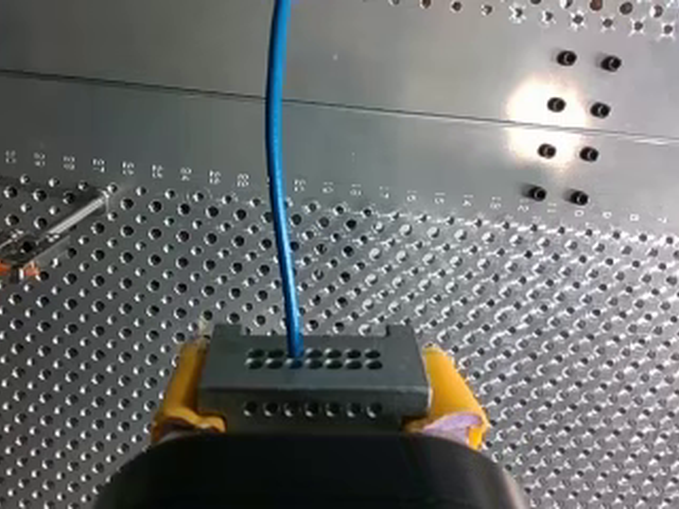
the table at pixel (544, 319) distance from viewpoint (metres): 0.488
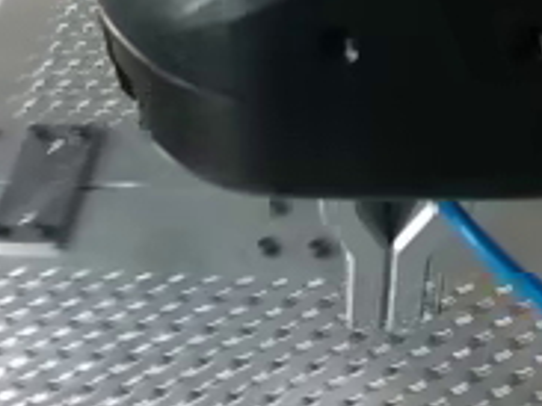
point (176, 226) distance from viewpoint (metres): 0.532
